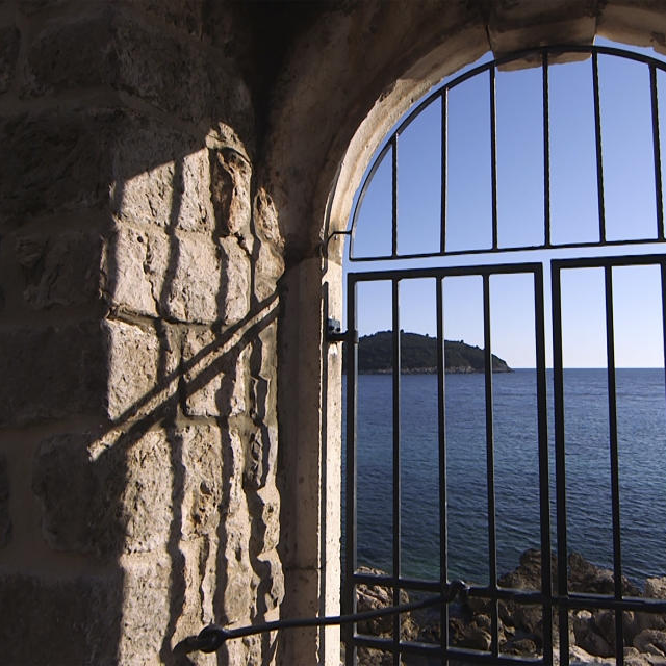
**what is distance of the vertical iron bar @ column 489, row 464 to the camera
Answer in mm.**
1874 millimeters

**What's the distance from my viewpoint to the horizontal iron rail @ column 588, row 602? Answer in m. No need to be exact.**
1.80 meters

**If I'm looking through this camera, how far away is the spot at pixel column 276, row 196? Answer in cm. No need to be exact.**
183 centimeters

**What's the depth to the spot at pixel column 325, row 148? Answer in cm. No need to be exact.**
185 centimeters

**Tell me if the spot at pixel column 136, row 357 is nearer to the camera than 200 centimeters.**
yes

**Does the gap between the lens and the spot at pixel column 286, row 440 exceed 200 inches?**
no

